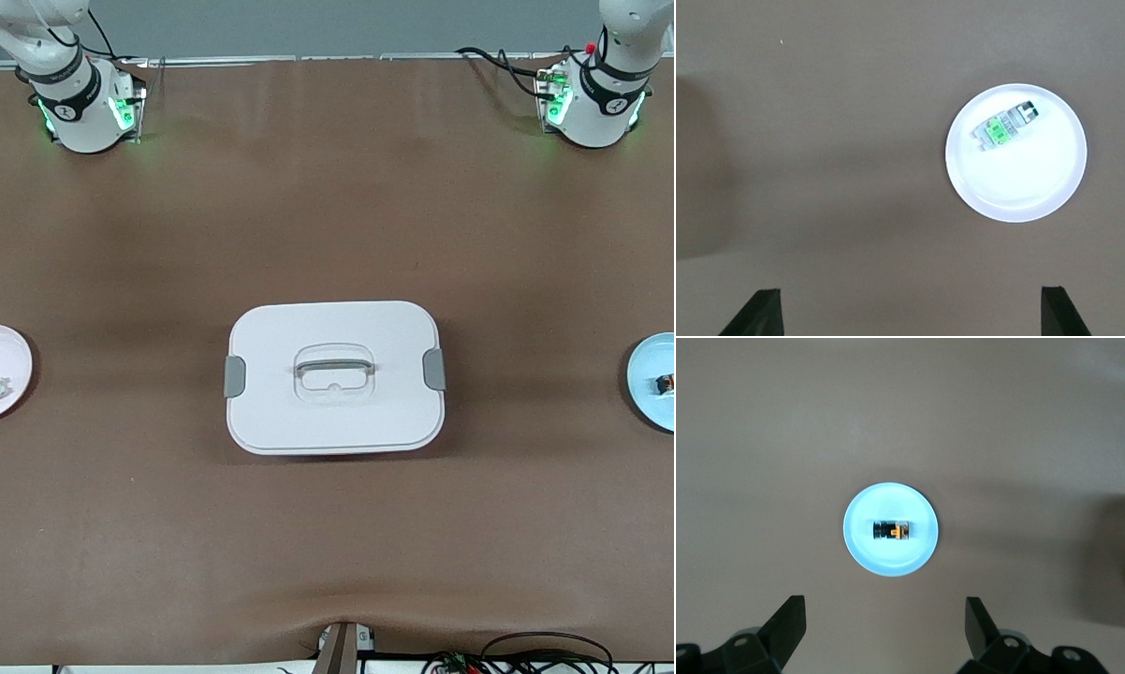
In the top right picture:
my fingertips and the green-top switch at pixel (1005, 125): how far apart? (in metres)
around 0.414 m

